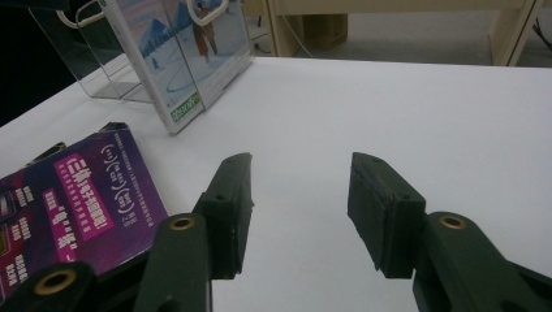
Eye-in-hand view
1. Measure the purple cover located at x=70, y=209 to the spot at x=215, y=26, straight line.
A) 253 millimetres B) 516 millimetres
A)
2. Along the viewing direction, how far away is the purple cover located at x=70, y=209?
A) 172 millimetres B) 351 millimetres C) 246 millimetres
C)
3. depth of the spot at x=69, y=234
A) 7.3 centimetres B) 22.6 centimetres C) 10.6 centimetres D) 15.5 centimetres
B)
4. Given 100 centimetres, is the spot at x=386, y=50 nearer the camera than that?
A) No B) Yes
A)
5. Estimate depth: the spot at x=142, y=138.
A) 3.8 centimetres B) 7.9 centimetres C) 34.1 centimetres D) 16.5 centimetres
C)
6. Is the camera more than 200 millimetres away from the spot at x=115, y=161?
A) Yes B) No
A)
